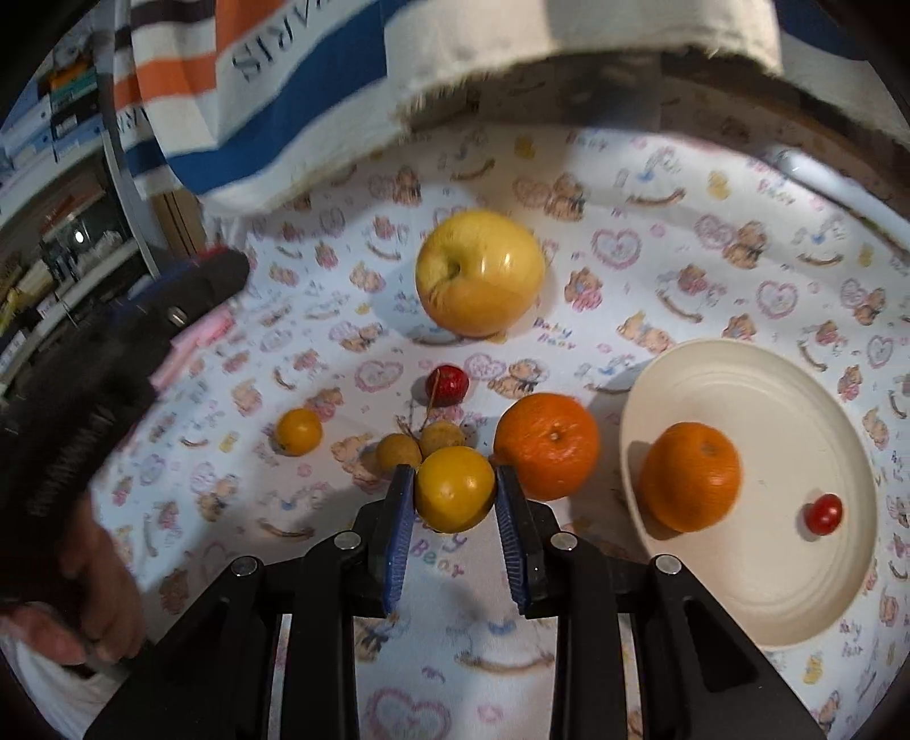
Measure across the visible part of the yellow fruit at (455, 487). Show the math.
Real size ≈ 3.1 cm
Endpoints: (455, 444), (455, 533)
Size in the image = 533 − 444 = 89 px
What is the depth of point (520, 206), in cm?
23.1
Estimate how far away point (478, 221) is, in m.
0.209
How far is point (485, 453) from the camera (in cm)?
18.7
